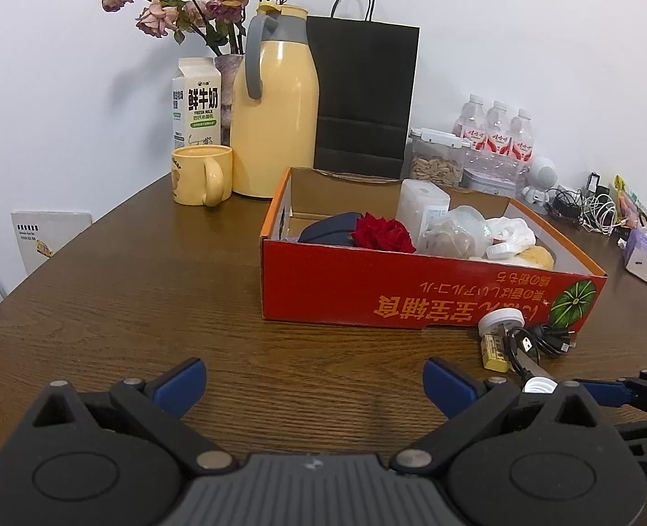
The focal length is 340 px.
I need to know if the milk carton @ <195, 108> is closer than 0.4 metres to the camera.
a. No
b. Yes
a
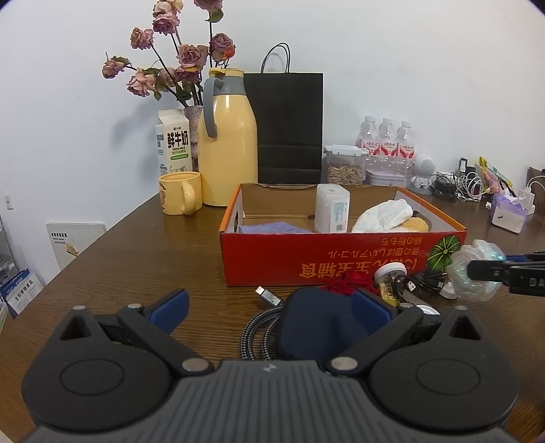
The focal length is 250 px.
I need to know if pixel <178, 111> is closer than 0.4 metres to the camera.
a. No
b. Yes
a
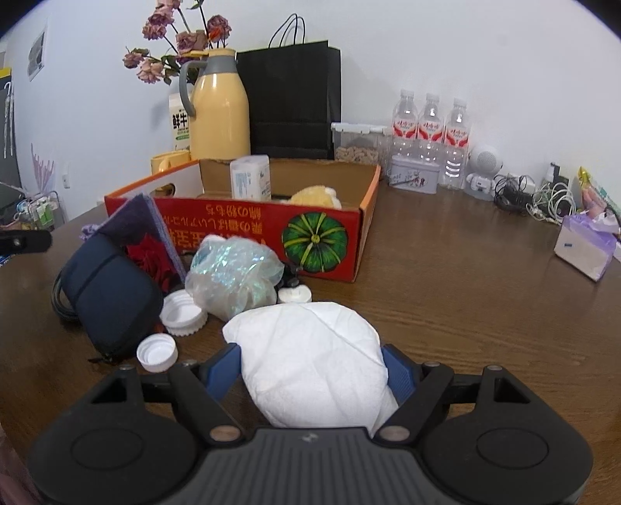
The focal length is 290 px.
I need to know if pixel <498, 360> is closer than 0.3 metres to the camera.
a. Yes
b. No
a
